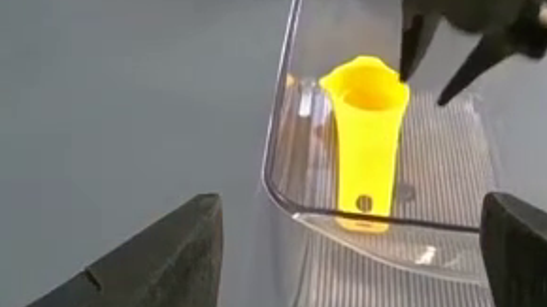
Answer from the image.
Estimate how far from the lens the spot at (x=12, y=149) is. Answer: approx. 37.1 centimeters
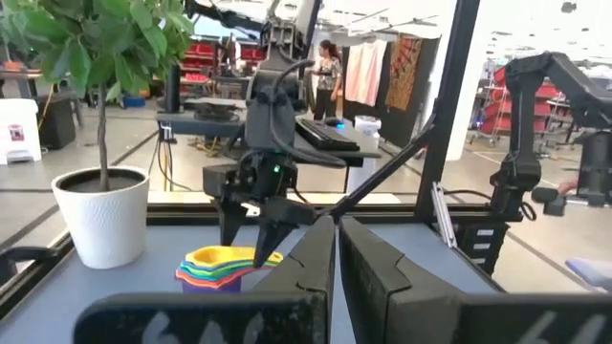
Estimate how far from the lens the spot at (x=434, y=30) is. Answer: approx. 431.3 centimeters
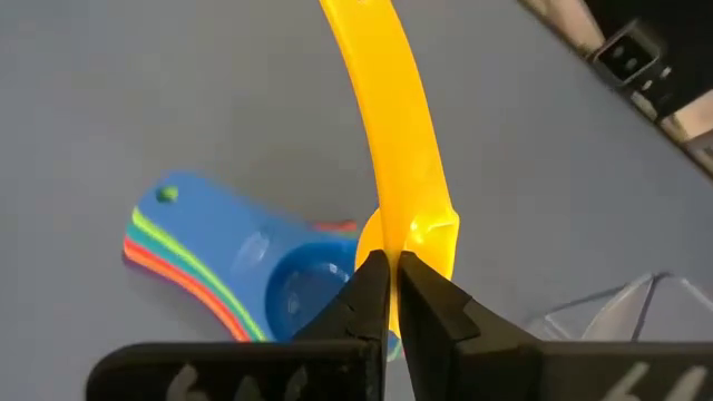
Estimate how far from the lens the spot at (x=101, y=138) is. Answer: approx. 21.8 centimeters
